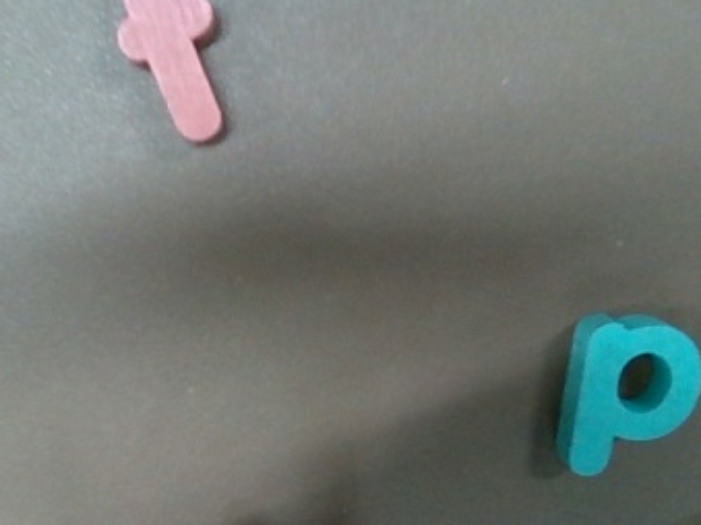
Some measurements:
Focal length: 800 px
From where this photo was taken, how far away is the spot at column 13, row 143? 144 millimetres.
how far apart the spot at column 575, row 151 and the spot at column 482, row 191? 19 millimetres.
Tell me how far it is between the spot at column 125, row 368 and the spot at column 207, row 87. 56 millimetres.
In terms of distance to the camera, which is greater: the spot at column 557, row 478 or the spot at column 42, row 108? The spot at column 557, row 478.
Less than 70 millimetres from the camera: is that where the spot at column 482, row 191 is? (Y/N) N.
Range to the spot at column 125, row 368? 152 millimetres.
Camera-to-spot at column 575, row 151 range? 158 millimetres.
